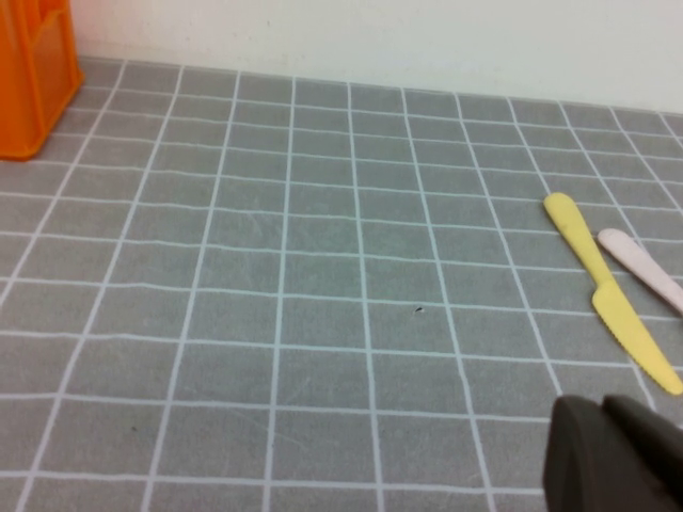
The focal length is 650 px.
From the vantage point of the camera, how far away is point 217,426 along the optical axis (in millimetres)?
305

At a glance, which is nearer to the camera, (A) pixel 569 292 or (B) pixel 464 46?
(A) pixel 569 292

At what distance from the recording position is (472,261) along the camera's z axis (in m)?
0.417

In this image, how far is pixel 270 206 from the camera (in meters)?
0.435

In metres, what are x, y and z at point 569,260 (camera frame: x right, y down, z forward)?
(0.152, -0.006, 0.429)

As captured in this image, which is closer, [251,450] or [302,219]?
[251,450]

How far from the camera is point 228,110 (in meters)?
0.516

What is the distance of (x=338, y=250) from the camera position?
1.346ft

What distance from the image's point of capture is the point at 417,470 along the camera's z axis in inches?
11.93

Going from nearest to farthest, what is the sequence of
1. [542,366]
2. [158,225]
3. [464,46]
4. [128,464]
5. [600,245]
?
1. [128,464]
2. [542,366]
3. [158,225]
4. [600,245]
5. [464,46]

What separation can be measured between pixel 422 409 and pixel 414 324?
57 mm

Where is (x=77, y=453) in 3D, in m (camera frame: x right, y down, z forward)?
(-0.115, 0.081, 0.287)

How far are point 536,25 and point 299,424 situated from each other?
0.403 metres

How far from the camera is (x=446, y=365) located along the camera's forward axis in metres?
0.352

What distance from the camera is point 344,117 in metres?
0.530

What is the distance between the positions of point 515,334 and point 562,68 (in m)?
0.299

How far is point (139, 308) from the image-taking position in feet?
1.159

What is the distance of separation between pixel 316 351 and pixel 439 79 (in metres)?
0.327

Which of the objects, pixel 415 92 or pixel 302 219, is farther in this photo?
pixel 415 92

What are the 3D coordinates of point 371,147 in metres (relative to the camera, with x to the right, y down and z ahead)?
(0.025, -0.095, 0.503)

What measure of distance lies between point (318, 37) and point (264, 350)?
1.033 ft

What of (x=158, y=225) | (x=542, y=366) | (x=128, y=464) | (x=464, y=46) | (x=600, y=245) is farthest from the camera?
(x=464, y=46)
